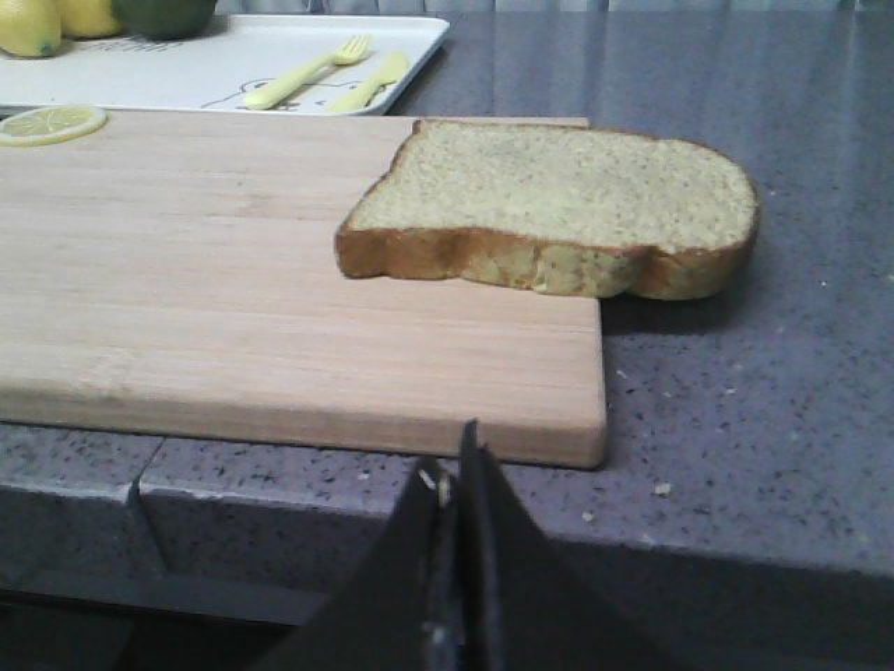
What is the Euclidean distance from the gripper fingertips to the wooden cutting board near (178,301)? A rough figure will do. Tell me briefly.

roughly 0.16 m

Which is more near to the fingers, the lemon slice near (66,122) or the bread near (566,210)? Answer in a sentence.

Pretty sure it's the bread.

